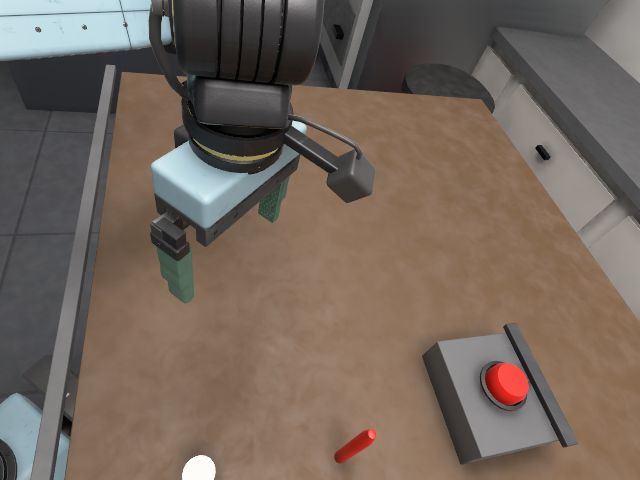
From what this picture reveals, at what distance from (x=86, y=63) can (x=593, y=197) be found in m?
2.209

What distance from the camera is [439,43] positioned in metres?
2.043

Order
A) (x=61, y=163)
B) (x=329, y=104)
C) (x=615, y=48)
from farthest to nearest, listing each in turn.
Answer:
(x=615, y=48) > (x=61, y=163) > (x=329, y=104)

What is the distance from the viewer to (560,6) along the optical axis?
2013 mm

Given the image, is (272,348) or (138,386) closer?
(138,386)

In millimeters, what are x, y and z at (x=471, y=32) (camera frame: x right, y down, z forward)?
(769, -1053, 2029)

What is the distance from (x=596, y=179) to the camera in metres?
1.560

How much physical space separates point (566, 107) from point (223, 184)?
1.841m

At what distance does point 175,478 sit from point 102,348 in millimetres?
201

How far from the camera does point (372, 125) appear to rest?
1016mm

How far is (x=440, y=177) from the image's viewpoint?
0.947 metres

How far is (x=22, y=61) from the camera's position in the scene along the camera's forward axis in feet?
5.621

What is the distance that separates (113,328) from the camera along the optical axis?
0.576m

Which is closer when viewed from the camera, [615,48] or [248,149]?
[248,149]

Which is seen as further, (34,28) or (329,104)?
(329,104)

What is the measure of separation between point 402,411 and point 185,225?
0.464m

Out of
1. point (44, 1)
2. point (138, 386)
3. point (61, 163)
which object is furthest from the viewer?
point (61, 163)

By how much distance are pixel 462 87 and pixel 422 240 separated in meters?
1.317

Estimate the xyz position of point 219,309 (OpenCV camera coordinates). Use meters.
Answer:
(-0.158, 0.109, 0.628)

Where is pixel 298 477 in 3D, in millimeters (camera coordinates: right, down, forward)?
(-28, 305, 513)

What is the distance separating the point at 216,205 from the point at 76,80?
79.39 inches

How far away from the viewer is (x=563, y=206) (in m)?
1.705

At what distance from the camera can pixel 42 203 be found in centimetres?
160.0
